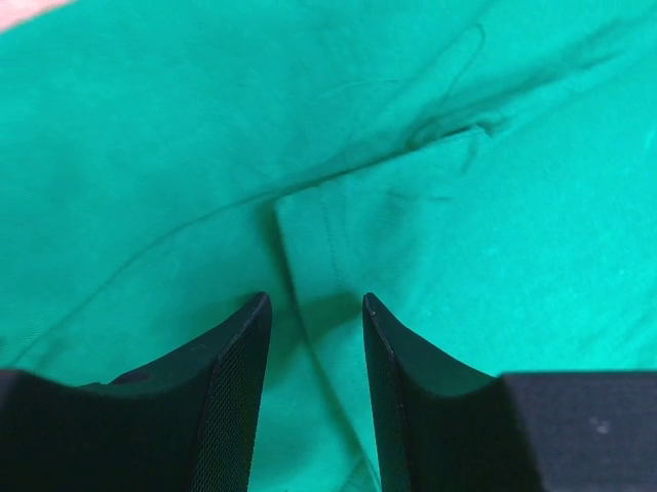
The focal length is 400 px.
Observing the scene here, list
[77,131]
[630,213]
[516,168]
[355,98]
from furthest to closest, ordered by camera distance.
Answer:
[630,213] → [516,168] → [355,98] → [77,131]

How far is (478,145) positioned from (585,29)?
2.60 inches

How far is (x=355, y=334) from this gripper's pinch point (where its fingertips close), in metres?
0.03

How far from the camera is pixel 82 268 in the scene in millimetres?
130

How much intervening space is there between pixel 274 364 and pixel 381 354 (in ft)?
0.26

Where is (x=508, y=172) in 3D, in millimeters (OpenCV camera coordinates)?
(76, -34, 172)

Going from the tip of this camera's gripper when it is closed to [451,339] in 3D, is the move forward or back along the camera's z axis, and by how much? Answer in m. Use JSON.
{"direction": "forward", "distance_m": 0.036}

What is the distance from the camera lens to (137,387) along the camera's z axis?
0.206 ft

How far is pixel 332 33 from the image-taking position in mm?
136

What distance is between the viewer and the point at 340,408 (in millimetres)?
174

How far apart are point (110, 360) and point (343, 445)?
0.10 meters

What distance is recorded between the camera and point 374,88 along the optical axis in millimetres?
144

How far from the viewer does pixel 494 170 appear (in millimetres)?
169

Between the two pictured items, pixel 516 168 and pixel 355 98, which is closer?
pixel 355 98

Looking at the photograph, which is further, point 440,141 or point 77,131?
point 440,141

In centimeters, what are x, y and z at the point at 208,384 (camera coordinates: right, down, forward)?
(-2.3, 2.5, 7.4)

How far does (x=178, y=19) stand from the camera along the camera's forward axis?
0.407 ft

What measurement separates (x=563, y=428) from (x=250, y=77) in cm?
13.2

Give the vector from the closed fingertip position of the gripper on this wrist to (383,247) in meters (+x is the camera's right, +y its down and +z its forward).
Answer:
(0.027, -0.018, 0.012)

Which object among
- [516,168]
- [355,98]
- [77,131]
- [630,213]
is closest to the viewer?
[77,131]

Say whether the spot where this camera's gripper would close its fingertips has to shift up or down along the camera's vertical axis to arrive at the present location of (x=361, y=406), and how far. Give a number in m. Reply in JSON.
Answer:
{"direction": "down", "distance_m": 0.052}

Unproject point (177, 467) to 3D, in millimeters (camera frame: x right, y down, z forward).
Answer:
(-25, 35, 64)

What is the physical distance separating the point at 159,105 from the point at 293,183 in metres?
0.05

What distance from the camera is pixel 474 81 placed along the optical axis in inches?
6.06

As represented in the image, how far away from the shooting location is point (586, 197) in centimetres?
18.9
